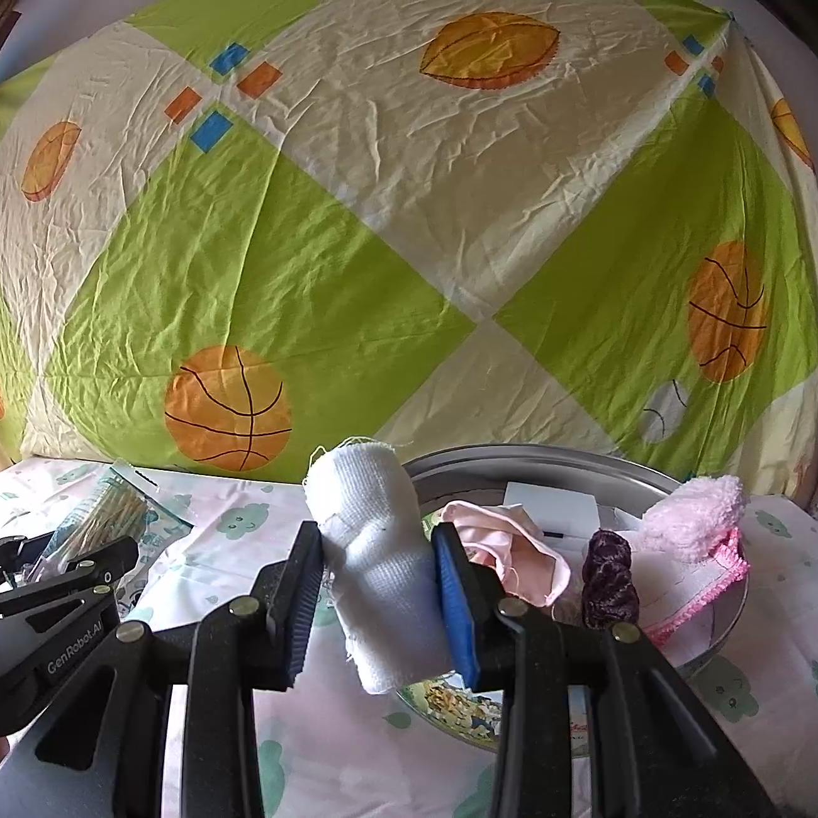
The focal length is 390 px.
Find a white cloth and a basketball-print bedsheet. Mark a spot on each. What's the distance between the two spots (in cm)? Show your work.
White cloth: pixel (358, 489), depth ≈ 11.8 cm
Basketball-print bedsheet: pixel (250, 236), depth ≈ 30.4 cm
Offset across the image ≈ 22.2 cm
Depth offset = 30.4 − 11.8 = 18.6 cm
Distance = √(offset across the image² + depth offset²) = √(22.2² + 18.6²) = 29.0 cm
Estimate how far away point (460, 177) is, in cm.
27.1
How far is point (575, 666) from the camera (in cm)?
6.1
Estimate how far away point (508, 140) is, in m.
0.253
